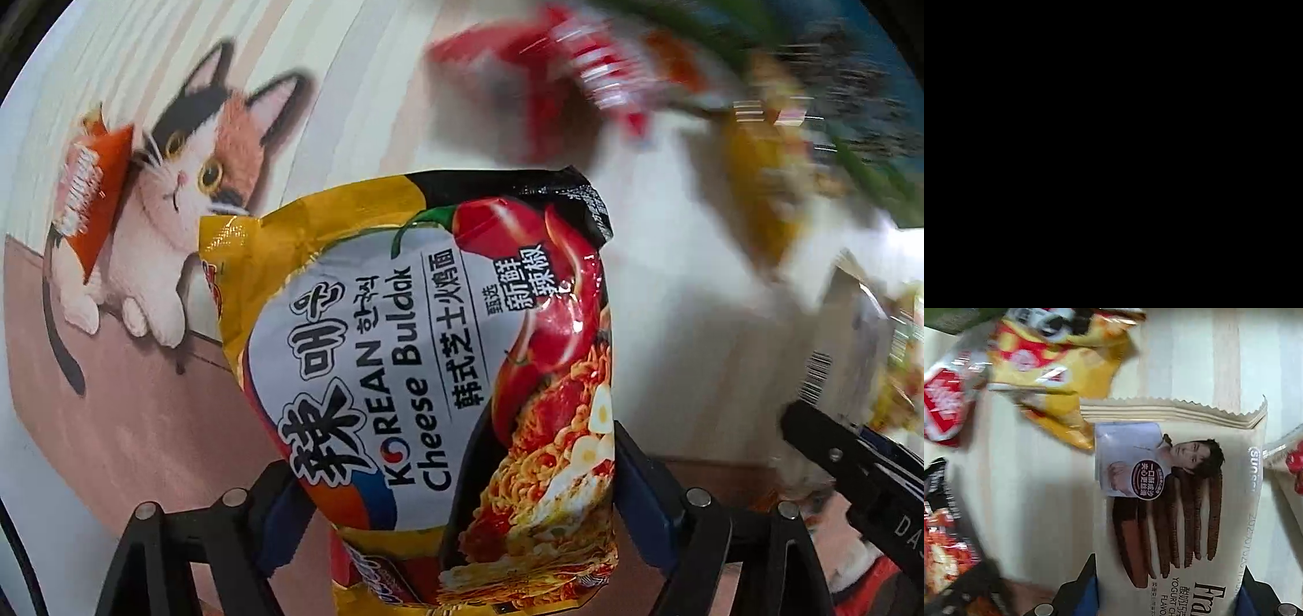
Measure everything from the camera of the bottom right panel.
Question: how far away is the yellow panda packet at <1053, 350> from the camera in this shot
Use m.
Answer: about 0.119 m

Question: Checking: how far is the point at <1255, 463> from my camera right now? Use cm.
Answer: about 7.2 cm

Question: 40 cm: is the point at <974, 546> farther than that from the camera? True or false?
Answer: false

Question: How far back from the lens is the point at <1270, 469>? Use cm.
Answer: about 10.1 cm

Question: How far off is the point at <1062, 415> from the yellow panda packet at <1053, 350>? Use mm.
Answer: about 34 mm

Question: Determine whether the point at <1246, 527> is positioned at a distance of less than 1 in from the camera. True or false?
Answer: false

